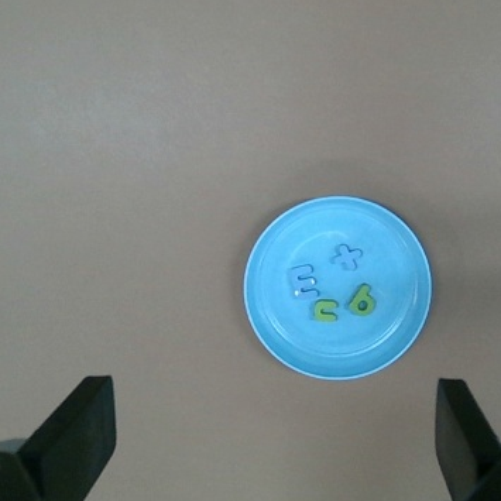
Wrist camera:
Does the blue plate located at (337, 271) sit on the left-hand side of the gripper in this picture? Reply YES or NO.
NO.
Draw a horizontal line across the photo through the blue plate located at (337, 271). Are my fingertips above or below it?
Below.
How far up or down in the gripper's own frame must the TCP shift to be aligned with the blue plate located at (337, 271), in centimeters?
5.1 centimeters down.
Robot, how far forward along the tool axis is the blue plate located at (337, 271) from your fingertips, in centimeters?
43.5 centimeters.
